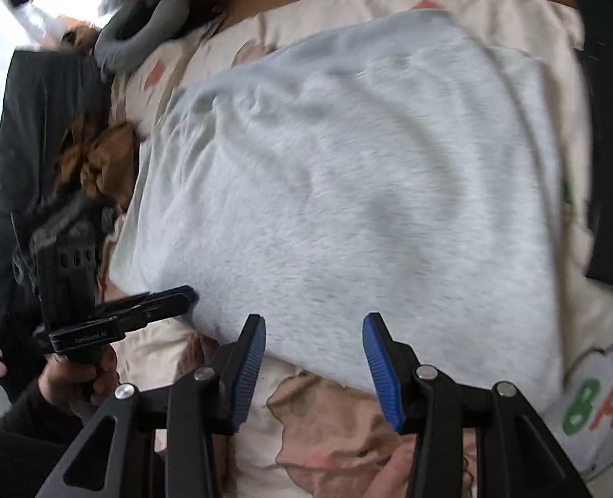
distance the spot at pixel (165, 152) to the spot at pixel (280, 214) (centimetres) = 29.4
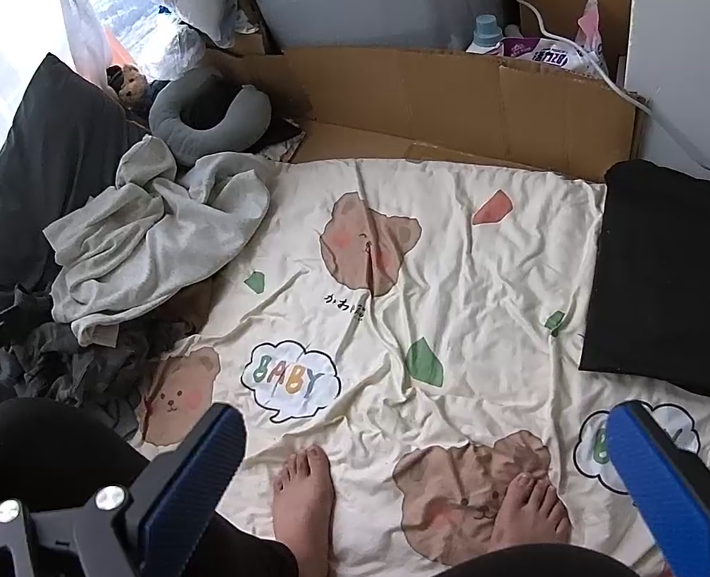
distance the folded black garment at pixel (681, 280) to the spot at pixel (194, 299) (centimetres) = 83.7
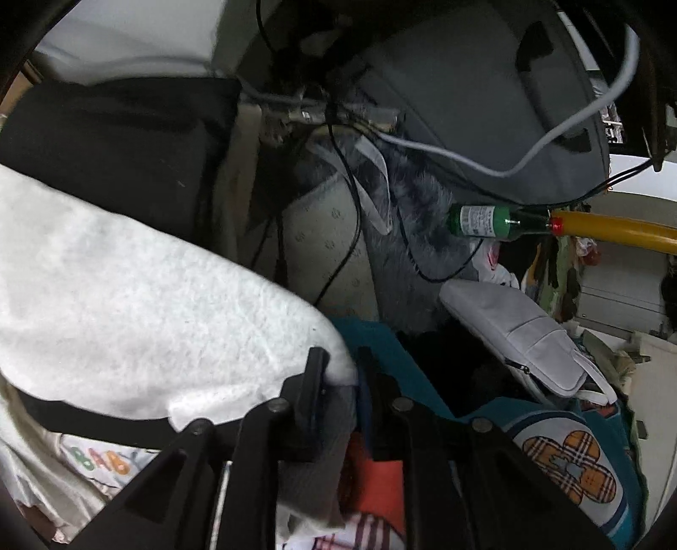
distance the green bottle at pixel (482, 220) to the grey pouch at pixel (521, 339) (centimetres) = 19.0
